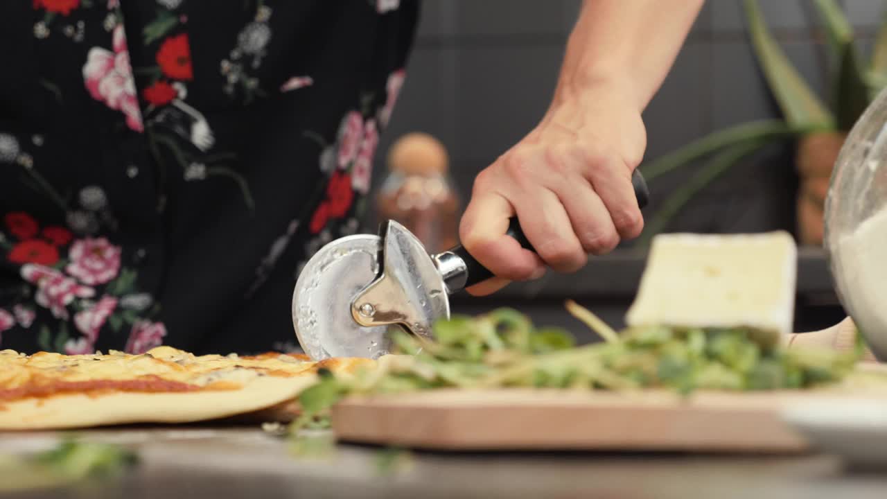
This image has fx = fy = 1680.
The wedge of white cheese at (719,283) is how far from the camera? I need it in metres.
Approximately 0.715 metres

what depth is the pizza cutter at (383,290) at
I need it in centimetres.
Approximately 88.2 centimetres

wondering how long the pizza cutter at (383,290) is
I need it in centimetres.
Approximately 20.2 centimetres

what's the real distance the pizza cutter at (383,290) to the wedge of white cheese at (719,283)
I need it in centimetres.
Approximately 22.4 centimetres

